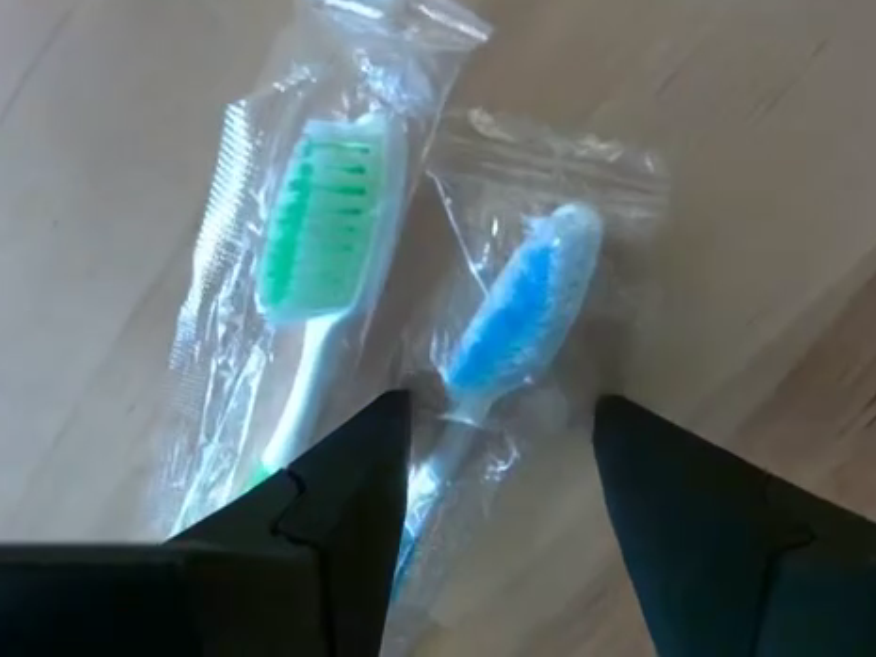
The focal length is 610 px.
Along the horizontal axis of the image, is the green-bristled toothbrush seen at column 304, row 224 left or right of the blue-bristled toothbrush seen at column 515, row 328? left
Using the blue-bristled toothbrush seen at column 515, row 328 as the origin, is the green-bristled toothbrush seen at column 304, row 224 up or down along the image's vertical axis? up
